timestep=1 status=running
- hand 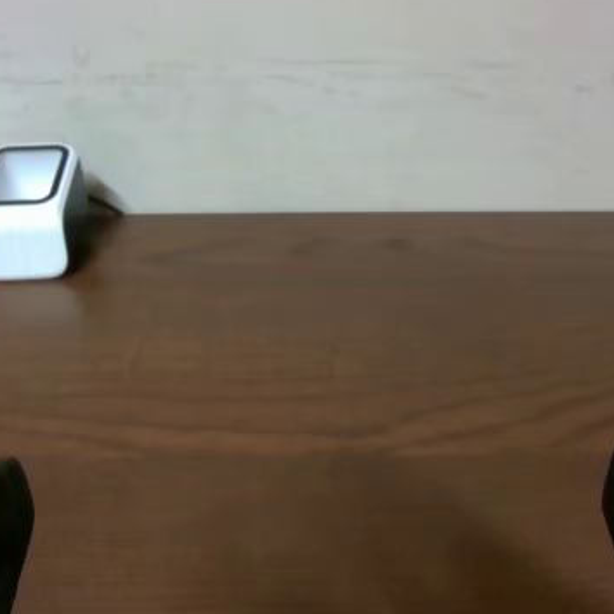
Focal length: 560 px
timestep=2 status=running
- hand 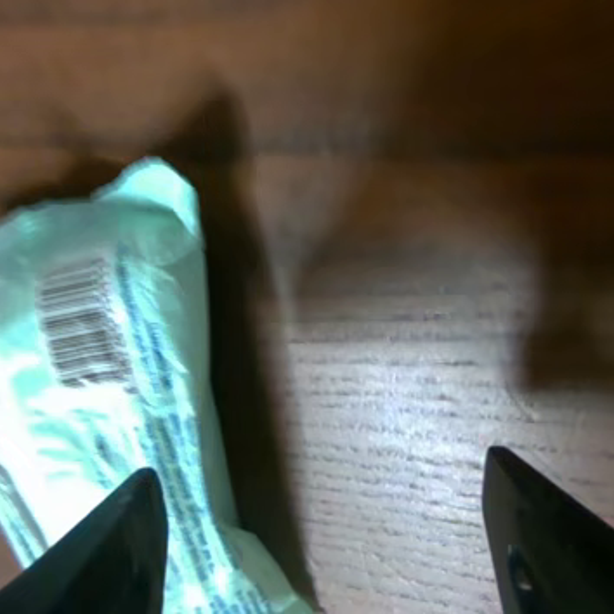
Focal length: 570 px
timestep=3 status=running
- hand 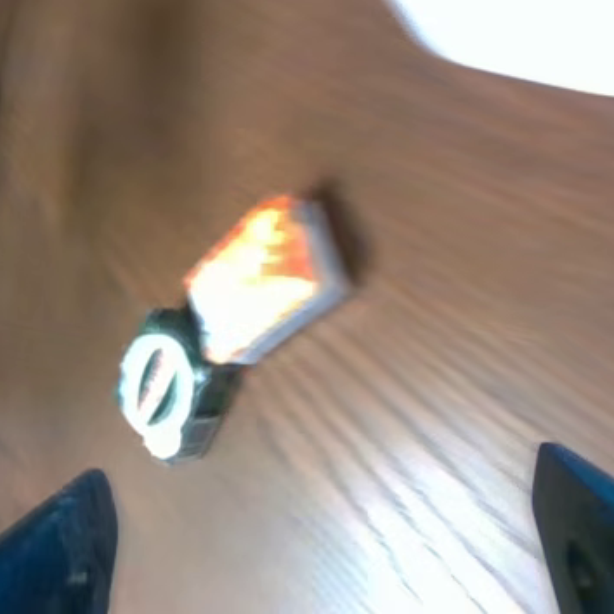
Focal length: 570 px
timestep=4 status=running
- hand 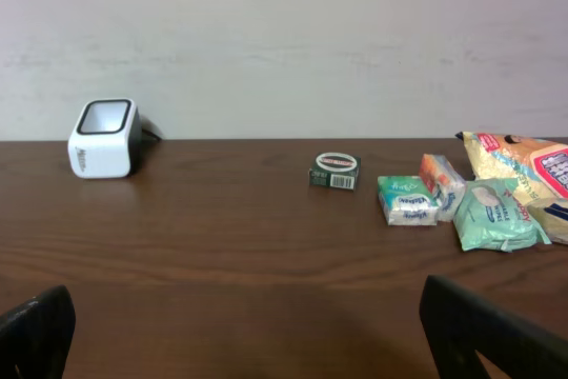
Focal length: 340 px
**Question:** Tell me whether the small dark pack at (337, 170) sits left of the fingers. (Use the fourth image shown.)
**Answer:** no

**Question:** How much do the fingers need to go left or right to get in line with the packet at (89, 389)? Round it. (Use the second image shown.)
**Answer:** Roughly 4 centimeters left.

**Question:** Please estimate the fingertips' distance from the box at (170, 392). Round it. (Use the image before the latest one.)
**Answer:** The box at (170, 392) is 22 centimeters away.

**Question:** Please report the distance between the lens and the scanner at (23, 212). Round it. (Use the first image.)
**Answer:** Roughly 46 centimeters.

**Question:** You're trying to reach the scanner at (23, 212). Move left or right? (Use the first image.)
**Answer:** Left, I think.

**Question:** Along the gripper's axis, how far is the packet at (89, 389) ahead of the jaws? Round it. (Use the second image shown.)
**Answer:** About 1 centimeter along the axis.

